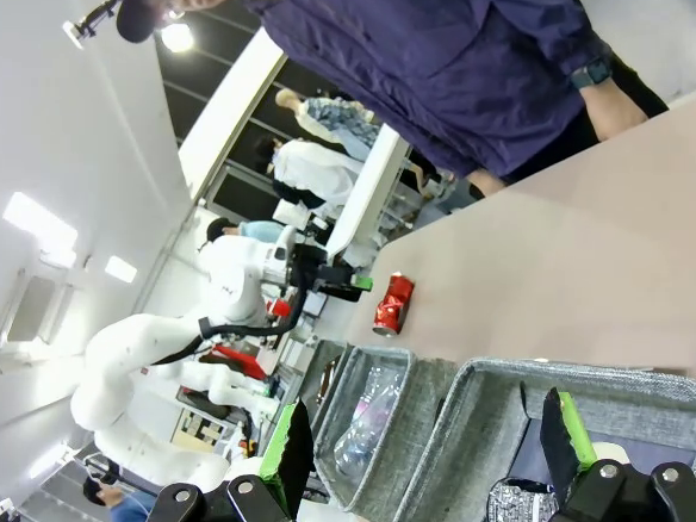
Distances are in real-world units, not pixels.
Straight-line distance, the point at [138, 297] to the point at [35, 13]: 14.3 feet.
Straight-line distance, the point at [14, 279] to the point at [336, 513]: 8.2 feet.
Straight-line distance, the point at [50, 222] to the point at [688, 217]: 10.2 feet.
For the point at [50, 222] versus the point at [336, 513], the deeper object is the point at [50, 222].
Measured from the camera, the point at [35, 13] is 4.6 feet away.
Measured from the camera, the farther of the point at [688, 217] and the point at [14, 279] is the point at [14, 279].
Of the point at [138, 297] and the point at [216, 392], the one nearer the lens is the point at [216, 392].
